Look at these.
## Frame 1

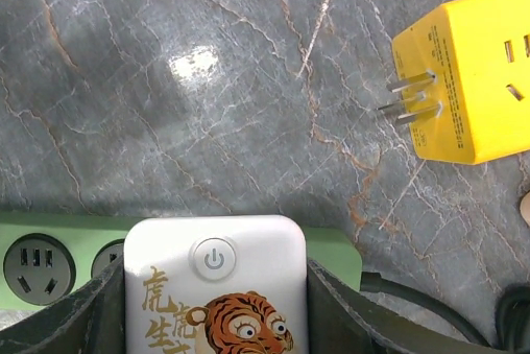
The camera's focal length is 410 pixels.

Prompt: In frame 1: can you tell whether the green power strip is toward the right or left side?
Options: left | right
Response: left

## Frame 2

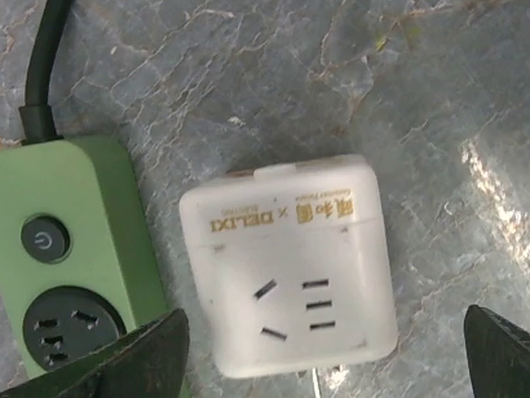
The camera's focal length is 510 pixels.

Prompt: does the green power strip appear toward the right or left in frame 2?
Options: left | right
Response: left

